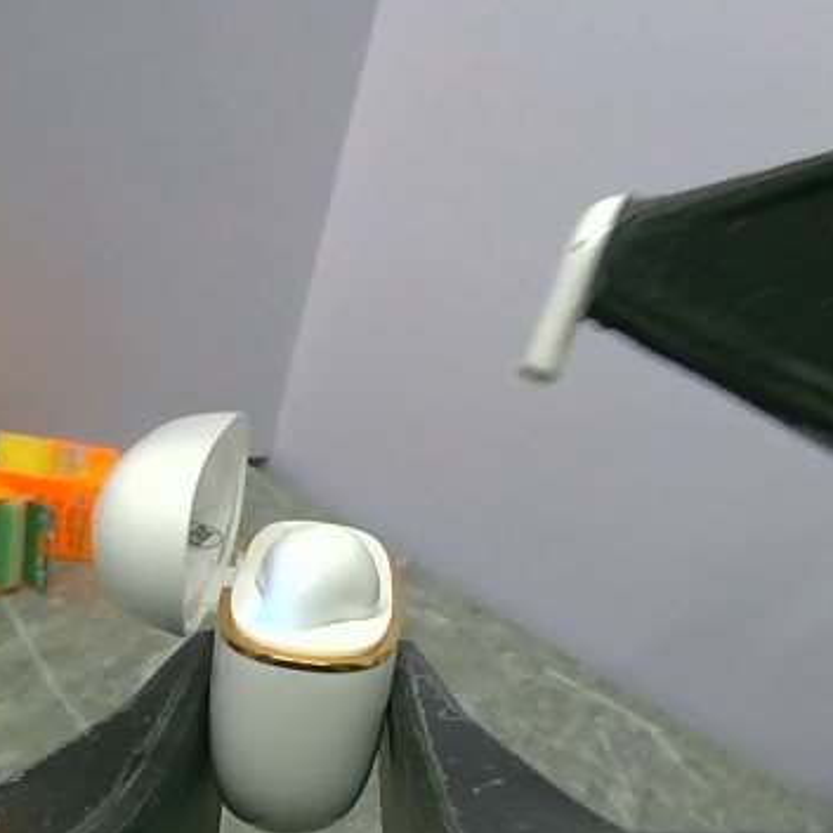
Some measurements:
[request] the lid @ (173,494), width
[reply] about 2.1 cm
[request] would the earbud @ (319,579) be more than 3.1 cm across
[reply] no
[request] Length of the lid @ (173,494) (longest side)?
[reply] about 3.0 cm
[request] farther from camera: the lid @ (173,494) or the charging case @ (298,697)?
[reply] the lid
